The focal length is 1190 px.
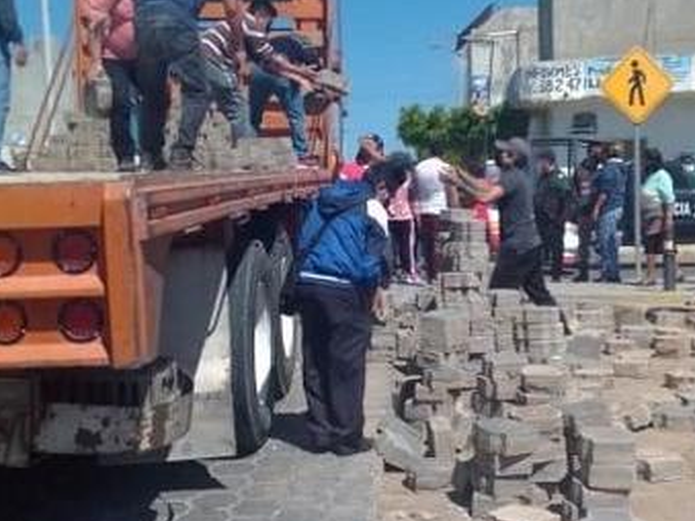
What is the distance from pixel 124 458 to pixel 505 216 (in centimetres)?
735

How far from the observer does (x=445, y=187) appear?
51.5 feet

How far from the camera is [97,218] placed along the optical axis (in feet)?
11.7

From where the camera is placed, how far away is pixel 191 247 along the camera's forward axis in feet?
16.9

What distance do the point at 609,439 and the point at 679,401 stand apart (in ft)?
7.34

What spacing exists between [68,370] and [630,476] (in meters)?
2.68

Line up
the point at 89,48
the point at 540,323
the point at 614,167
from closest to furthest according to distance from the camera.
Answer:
the point at 540,323
the point at 89,48
the point at 614,167

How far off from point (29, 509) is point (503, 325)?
4081 mm

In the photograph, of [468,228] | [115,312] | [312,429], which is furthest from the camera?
[468,228]

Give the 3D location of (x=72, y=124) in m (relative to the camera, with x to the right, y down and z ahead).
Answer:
(-2.17, -1.07, 9.58)

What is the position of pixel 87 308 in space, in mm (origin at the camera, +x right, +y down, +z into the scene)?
(-787, 147, 3619)

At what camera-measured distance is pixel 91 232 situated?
361cm

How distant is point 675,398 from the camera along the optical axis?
24.9 feet

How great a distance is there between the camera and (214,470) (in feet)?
20.6

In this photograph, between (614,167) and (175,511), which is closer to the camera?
(175,511)

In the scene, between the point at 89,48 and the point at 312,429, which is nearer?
the point at 312,429

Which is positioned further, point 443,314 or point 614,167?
point 614,167

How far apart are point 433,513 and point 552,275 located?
11577mm

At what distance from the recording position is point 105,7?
8.79m

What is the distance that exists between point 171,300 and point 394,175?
3014mm

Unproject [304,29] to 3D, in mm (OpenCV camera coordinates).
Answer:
(-382, -2054, 10879)

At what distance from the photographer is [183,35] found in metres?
7.23

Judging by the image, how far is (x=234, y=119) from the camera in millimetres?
8926
